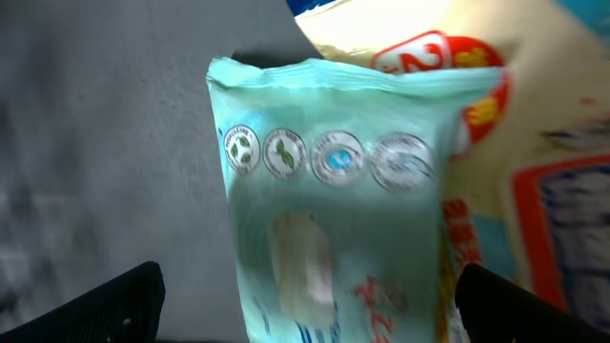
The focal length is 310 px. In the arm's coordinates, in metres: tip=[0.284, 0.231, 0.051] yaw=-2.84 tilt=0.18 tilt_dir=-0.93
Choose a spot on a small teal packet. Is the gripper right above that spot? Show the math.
Small teal packet: pixel (335, 129)
Spot straight below the gripper: (304, 276)
Gap right in the image ~ 0.007 m
Gap up in the image ~ 0.047 m
Image right, in the arm's axes = (cos(yaw), sin(yaw)) = (cos(-2.84), sin(-2.84)) = (-0.955, -0.297)
Image up, in the arm's axes = (-sin(yaw), cos(yaw)) = (0.297, -0.955)
Move = gap right * image right + gap up * image up = 0.007 * (-0.955, -0.297) + 0.047 * (0.297, -0.955) = (0.007, -0.047) m
Goal = tip + move = (0.284, 0.231) + (0.007, -0.047) = (0.291, 0.184) m
Length of the move = sqrt(0.007**2 + (-0.047)**2) = 0.048 m
Lined up (within 0.02 m)? 0.048 >= 0.02, so no
